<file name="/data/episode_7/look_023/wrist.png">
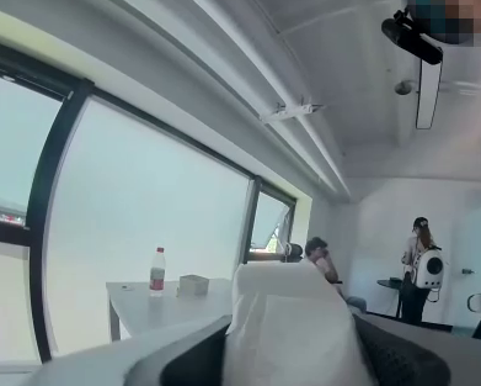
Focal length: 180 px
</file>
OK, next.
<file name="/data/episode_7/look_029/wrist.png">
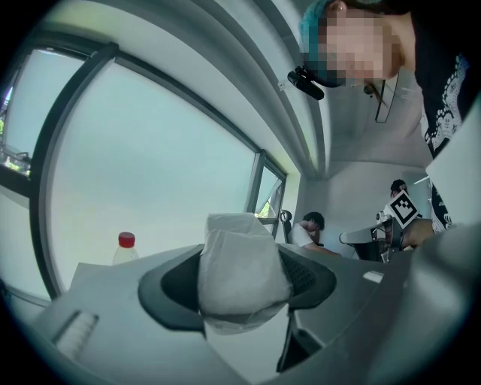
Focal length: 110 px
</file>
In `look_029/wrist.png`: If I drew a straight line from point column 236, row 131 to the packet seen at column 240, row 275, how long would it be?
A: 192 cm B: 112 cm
B: 112 cm
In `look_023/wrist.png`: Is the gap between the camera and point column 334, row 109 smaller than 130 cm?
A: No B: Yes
A: No
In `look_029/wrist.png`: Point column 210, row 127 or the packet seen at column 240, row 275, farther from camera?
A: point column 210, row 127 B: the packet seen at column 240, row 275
A: point column 210, row 127
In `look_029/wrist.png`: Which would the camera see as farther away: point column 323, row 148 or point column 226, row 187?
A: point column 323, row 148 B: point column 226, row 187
A: point column 323, row 148
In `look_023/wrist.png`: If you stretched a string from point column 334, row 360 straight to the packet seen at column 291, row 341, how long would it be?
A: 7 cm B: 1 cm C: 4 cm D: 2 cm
D: 2 cm
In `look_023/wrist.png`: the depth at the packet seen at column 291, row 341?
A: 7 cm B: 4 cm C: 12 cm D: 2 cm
A: 7 cm
